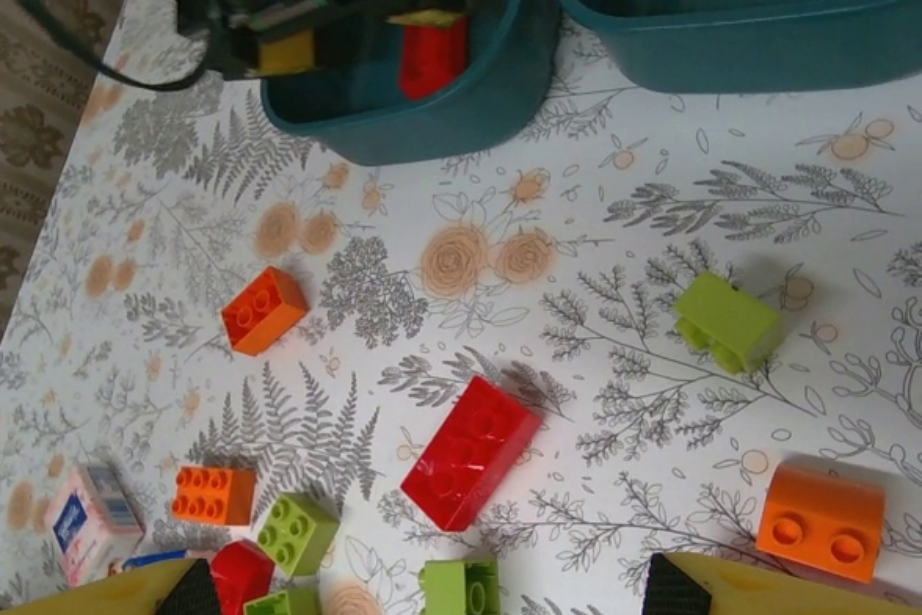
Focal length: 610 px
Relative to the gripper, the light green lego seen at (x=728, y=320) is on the right.
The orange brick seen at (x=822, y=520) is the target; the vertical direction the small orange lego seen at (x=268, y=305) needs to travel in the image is down.
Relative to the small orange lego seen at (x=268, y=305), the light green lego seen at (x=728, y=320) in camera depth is closer.
